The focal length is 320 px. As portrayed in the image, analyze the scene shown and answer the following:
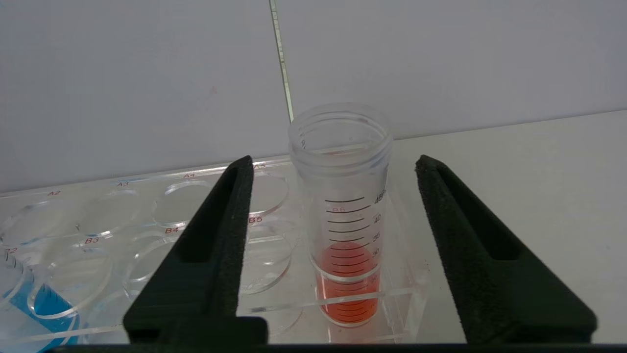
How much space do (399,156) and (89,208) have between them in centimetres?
27.3

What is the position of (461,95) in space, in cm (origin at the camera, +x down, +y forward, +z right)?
(-6.6, 26.6, 12.8)

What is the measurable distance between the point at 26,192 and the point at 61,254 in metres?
0.120

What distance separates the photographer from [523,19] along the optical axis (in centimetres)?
22.9

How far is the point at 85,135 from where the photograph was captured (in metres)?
0.265

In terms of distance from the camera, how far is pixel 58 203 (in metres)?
0.281

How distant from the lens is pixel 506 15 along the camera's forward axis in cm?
22.6

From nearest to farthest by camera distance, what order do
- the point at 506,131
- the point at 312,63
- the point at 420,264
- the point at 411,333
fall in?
the point at 411,333 → the point at 420,264 → the point at 312,63 → the point at 506,131

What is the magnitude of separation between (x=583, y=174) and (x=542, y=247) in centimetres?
8.8

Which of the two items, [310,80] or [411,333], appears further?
[310,80]

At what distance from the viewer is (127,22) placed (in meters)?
0.211

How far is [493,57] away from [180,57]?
0.785ft

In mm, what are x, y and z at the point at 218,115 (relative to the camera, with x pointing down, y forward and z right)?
(-48, 261, -76)

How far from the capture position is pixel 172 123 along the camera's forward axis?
263 millimetres

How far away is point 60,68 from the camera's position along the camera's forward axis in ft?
0.747

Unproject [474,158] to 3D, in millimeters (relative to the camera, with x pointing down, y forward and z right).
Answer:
(-14, 268, 140)

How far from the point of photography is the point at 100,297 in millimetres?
186

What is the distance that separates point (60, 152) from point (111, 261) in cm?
13.0

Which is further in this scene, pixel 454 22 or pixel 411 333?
pixel 454 22

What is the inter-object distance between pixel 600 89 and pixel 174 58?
35.6 cm

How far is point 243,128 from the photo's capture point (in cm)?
27.1

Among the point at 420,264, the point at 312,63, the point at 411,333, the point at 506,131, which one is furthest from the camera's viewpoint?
the point at 506,131

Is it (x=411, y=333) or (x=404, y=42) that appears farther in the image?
(x=404, y=42)
